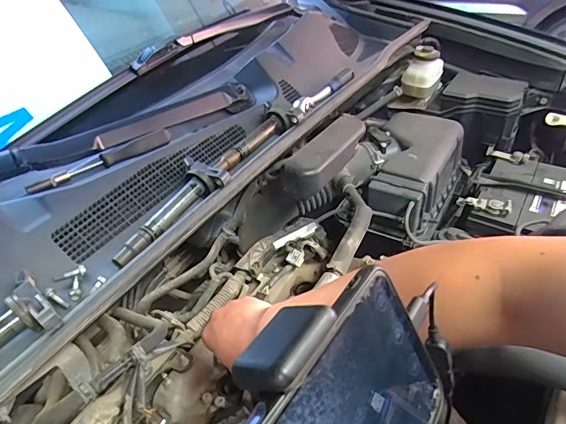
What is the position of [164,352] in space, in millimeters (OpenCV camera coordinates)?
(-171, 201, 607)

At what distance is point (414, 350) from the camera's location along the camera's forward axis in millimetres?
180

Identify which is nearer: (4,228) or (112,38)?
(4,228)

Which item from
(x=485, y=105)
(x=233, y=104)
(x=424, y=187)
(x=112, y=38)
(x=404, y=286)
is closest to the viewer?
(x=404, y=286)

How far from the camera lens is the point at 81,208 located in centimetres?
49.2

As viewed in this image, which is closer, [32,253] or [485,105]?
[32,253]

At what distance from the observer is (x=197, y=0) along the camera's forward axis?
155.1 centimetres

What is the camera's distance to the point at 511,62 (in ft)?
3.579

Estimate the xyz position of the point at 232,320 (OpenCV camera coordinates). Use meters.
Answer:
(-0.057, 0.123, 0.481)

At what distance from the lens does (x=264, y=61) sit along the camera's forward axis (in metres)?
0.740

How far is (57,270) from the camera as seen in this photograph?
17.74 inches

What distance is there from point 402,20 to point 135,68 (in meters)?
0.745

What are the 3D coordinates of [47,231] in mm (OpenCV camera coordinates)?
(-258, 21, 464)

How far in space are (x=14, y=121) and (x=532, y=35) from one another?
1.405m

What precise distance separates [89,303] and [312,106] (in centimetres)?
46.5

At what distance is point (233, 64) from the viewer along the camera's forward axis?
793 mm

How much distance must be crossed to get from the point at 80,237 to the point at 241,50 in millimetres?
552

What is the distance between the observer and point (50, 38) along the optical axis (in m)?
1.427

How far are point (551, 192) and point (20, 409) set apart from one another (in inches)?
40.60

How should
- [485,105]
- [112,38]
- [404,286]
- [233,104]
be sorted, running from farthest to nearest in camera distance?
[112,38]
[485,105]
[233,104]
[404,286]

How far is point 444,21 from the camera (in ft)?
3.610

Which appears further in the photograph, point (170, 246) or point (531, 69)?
point (531, 69)

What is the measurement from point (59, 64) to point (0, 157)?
1.061 m
